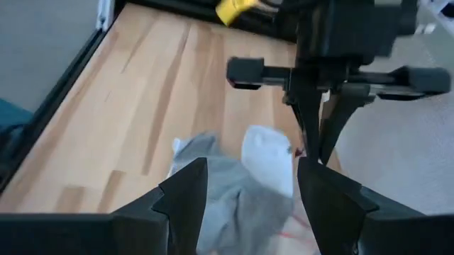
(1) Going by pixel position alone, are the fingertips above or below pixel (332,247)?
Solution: above
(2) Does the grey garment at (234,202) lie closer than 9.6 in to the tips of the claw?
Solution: yep
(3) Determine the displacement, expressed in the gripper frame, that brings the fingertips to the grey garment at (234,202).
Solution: left by 0.3 in, down by 4.2 in, forward by 4.3 in
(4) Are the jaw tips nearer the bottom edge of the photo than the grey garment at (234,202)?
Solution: nope
